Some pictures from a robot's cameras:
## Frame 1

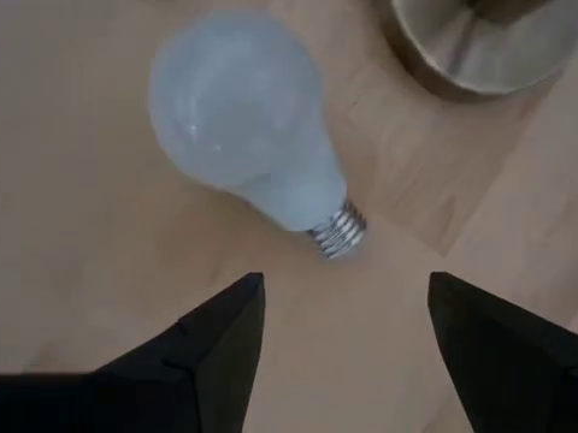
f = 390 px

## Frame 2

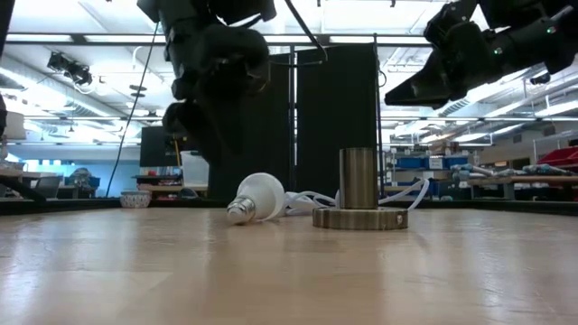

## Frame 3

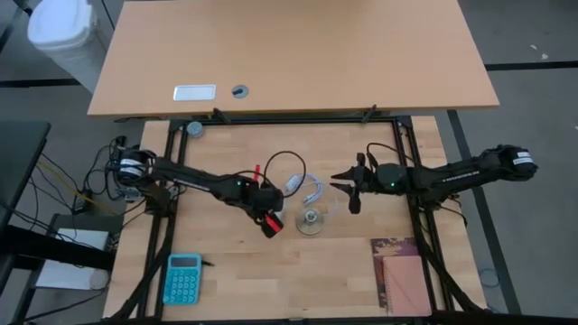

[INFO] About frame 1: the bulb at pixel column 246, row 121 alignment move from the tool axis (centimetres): left by 3.0, up by 4.4
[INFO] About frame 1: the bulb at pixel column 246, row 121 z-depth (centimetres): 11.5
